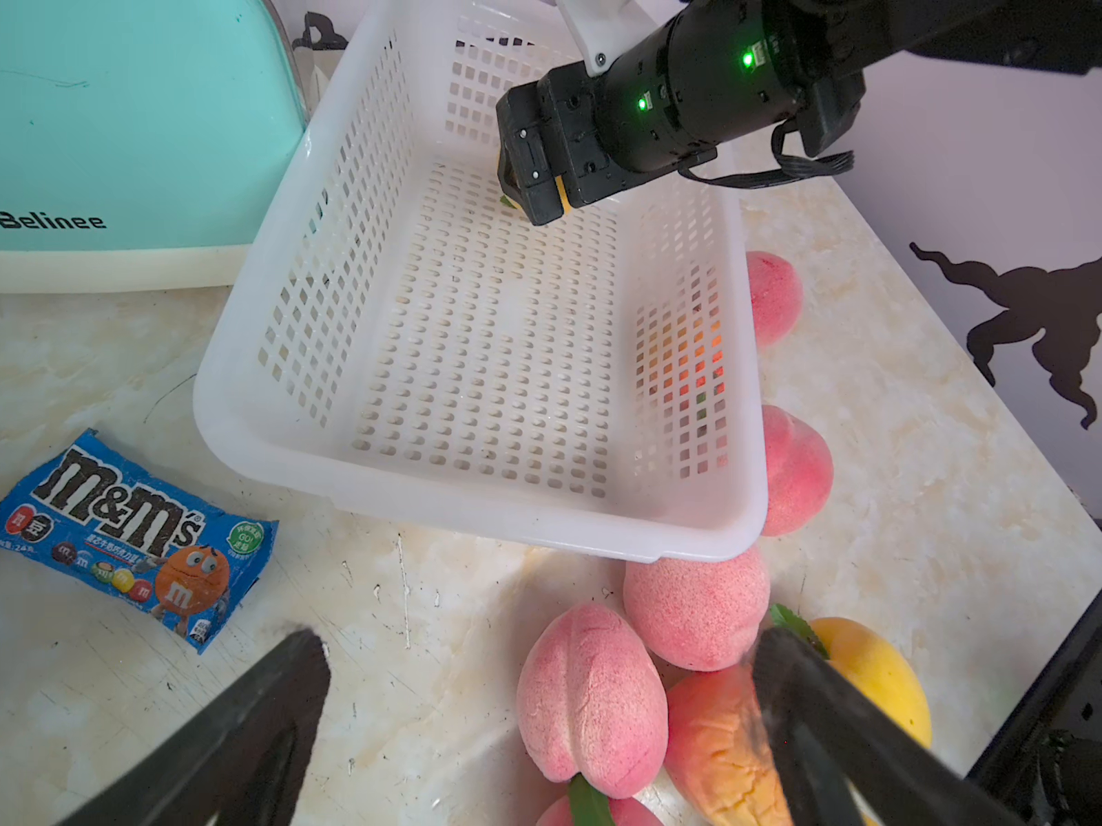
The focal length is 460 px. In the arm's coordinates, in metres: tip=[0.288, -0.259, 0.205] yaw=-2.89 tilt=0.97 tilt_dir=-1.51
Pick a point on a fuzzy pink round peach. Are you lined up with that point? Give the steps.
Fuzzy pink round peach: at (591, 701)
Where the gripper would land if it went straight down: (444, 652)
Offset right in the image ≈ 0.061 m
Offset up in the image ≈ -0.018 m
Image right, in the arm's axes = (cos(yaw), sin(yaw)) = (cos(-2.89), sin(-2.89)) = (-0.969, -0.249)
Image up, in the arm's axes = (-sin(yaw), cos(yaw)) = (0.249, -0.969)
Move = offset right · image right + offset up · image up = 0.061 · (-0.969, -0.249) + (-0.018) · (0.249, -0.969) = (-0.064, 0.002) m
Target = tip + move = (0.288, -0.259) + (-0.064, 0.002) = (0.224, -0.257) m
Distance to move = √((-0.064)² + 0.002²) = 0.064 m
Lined up (within 0.02 m)? 0.064 ≥ 0.02, so no
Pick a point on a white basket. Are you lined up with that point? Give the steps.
White basket: at (458, 368)
Where the gripper would land if it went straight down: (444, 652)
Offset right in the image ≈ -0.005 m (measured parallel to the ground, though from here the point appears right of the landing spot)
Offset up in the image ≈ 0.164 m
Image right, in the arm's axes = (cos(yaw), sin(yaw)) = (cos(-2.89), sin(-2.89)) = (-0.969, -0.249)
Image up, in the arm's axes = (-sin(yaw), cos(yaw)) = (0.249, -0.969)
Move = offset right · image right + offset up · image up = -0.005 · (-0.969, -0.249) + 0.164 · (0.249, -0.969) = (0.046, -0.158) m
Target = tip + move = (0.288, -0.259) + (0.046, -0.158) = (0.334, -0.417) m
Distance to move = √(0.046² + (-0.158)²) = 0.165 m
Lined up (within 0.02 m)? 0.165 ≥ 0.02, so no
